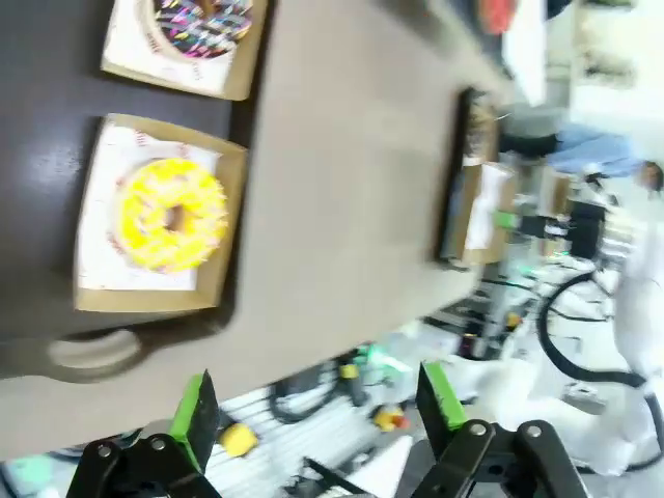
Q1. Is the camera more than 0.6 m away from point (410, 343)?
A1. Yep

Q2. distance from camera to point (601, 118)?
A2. 3.087 m

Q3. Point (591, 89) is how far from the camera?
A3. 3.078 m

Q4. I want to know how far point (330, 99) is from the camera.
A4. 0.441 m

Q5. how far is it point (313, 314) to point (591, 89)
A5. 4.326 m

